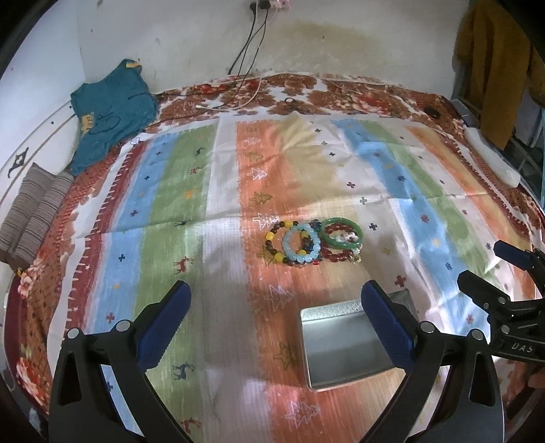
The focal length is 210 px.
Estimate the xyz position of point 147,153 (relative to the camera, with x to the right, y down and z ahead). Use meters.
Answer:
(-0.375, -0.209, 0.502)

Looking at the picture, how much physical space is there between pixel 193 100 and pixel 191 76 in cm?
20.4

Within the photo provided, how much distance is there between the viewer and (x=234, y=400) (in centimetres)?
17.7

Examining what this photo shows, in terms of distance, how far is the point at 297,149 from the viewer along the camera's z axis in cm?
49.4

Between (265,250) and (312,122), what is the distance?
0.456 meters

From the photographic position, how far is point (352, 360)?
0.697ft

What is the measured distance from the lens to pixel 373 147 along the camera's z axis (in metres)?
0.517

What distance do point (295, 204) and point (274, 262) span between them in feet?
0.392

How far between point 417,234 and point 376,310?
13.22 inches

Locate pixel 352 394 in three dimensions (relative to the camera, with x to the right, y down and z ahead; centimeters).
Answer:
(9.3, 20.8, 18.1)

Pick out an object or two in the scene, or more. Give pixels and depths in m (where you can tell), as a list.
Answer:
- tin (341,344): 0.227 m
- striped cloth (170,211): 0.363 m
- bracelets (312,243)

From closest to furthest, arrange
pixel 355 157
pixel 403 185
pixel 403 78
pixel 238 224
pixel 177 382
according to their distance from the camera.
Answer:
pixel 177 382
pixel 238 224
pixel 403 185
pixel 355 157
pixel 403 78

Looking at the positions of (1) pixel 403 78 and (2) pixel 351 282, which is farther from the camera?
(1) pixel 403 78

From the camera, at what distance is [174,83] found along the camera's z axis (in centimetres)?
74.4

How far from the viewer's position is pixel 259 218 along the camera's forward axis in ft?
1.137

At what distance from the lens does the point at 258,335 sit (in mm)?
235

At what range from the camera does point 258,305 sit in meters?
0.261

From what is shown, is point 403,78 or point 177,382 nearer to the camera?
point 177,382
